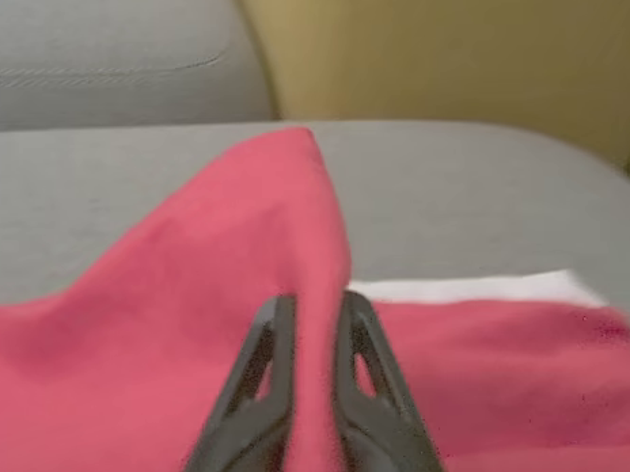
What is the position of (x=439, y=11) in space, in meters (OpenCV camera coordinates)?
(0.081, -0.145, 0.442)

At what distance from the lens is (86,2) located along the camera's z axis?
0.49m

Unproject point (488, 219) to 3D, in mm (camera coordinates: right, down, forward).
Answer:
(79, -7, 308)

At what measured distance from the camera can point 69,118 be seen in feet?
1.51

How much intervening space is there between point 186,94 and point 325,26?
0.11 meters

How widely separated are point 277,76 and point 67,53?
16.1cm

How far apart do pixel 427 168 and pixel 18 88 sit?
28.1cm

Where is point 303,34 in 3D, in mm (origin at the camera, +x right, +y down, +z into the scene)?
(-9, -148, 502)

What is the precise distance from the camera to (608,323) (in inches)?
8.85

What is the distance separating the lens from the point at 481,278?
0.874 ft

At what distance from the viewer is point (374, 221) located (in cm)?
29.2

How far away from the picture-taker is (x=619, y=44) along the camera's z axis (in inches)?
19.43

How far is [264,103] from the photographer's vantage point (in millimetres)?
522

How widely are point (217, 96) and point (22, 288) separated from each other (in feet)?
0.98

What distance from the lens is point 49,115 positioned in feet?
1.49

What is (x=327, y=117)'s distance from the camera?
502mm
